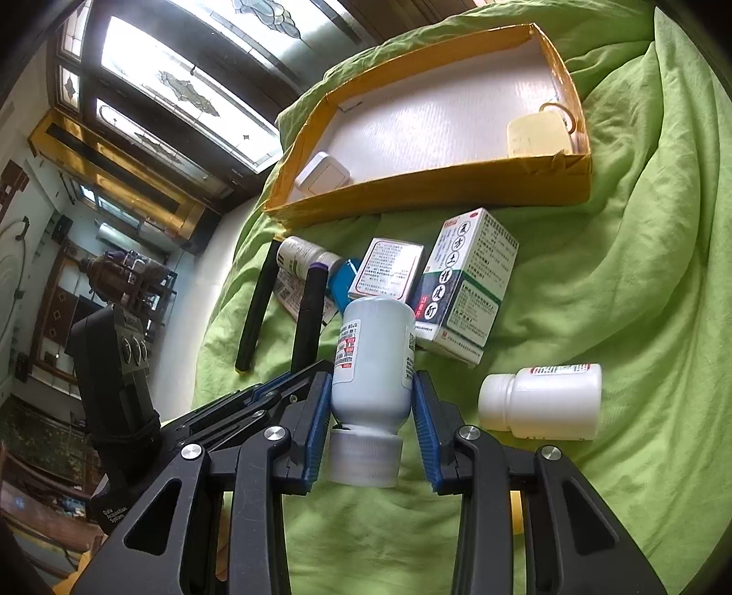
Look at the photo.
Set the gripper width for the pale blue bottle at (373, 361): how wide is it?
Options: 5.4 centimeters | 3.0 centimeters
3.0 centimeters
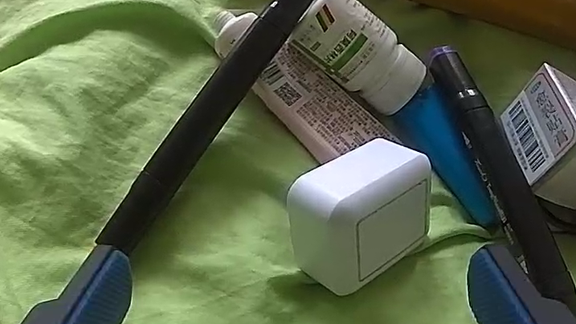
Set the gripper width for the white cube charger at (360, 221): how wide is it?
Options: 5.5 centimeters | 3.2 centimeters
5.5 centimeters
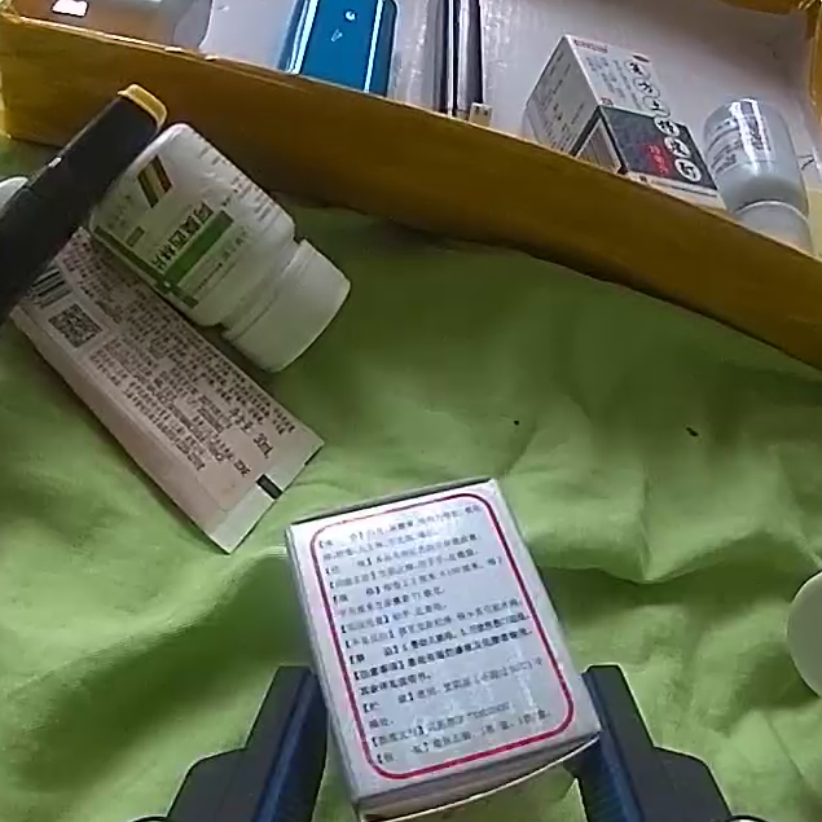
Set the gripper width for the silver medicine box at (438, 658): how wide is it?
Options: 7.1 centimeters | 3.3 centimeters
3.3 centimeters
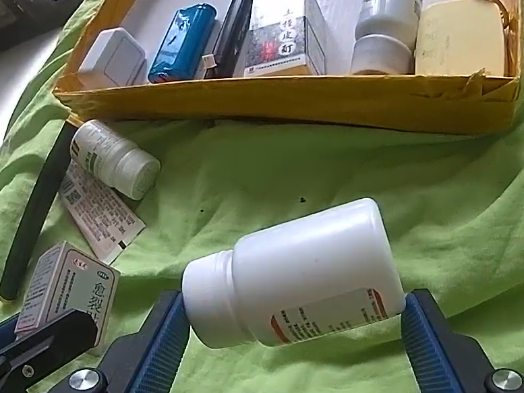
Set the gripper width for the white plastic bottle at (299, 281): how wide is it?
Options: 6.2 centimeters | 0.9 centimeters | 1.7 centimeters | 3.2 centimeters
3.2 centimeters
